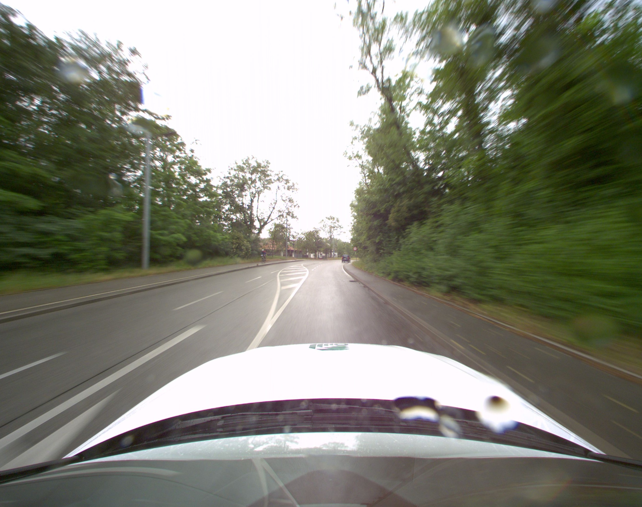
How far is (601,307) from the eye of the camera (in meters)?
3.32

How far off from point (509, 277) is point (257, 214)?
39.6 meters

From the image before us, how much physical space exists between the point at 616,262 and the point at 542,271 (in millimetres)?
926

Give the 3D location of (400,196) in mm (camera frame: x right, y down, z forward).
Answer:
(5028, -3638, 16070)

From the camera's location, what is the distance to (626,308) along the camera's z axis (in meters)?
3.12

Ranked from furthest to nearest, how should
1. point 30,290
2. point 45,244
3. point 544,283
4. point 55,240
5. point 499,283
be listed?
point 55,240 → point 45,244 → point 30,290 → point 499,283 → point 544,283

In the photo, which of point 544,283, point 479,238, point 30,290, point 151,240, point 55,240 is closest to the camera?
point 544,283

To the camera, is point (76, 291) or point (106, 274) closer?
point (76, 291)

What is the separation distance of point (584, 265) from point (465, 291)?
2.22 meters

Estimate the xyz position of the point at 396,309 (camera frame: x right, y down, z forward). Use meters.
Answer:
(1.91, 1.52, 6.46)

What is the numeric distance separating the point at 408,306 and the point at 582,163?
4784mm

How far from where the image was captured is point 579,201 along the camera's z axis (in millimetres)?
5417

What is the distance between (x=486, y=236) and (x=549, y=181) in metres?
2.03

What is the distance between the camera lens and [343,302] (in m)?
7.54

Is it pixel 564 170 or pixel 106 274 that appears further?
pixel 106 274

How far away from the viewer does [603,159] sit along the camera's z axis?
4957mm

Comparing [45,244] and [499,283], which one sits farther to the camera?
[45,244]

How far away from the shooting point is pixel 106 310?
6.37m

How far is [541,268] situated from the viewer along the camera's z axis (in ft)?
14.7

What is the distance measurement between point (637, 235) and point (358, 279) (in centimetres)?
1076

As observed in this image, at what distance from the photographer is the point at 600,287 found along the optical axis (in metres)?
3.41

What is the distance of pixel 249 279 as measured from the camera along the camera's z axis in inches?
545

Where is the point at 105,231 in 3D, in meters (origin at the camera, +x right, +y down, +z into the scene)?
(-12.04, -1.11, 13.15)
